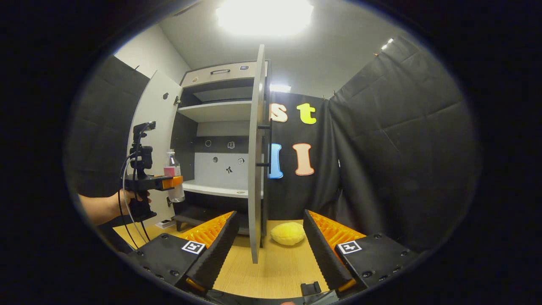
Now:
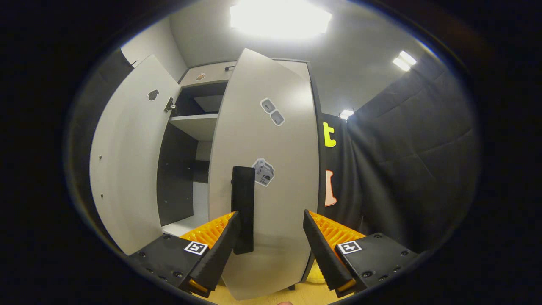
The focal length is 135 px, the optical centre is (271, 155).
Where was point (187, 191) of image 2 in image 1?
[190, 160]
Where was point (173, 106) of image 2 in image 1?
[179, 101]
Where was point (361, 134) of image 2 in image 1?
[338, 112]
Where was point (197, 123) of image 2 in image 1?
[198, 110]
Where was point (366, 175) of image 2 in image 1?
[342, 148]
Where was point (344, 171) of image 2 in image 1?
[323, 145]
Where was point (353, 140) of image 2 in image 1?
[333, 117]
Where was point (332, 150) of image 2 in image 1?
[312, 126]
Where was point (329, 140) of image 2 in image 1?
[309, 118]
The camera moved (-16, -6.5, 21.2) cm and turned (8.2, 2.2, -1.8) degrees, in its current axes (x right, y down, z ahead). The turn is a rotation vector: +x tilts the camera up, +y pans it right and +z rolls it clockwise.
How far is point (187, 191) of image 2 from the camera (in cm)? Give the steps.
Match in image 1: (190, 160)
Lens distortion: too large to triangulate
Estimated depth ≈ 50.6 cm
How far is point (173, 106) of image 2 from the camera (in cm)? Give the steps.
Match in image 1: (179, 101)
Lens distortion: too large to triangulate
Estimated depth ≈ 34.4 cm
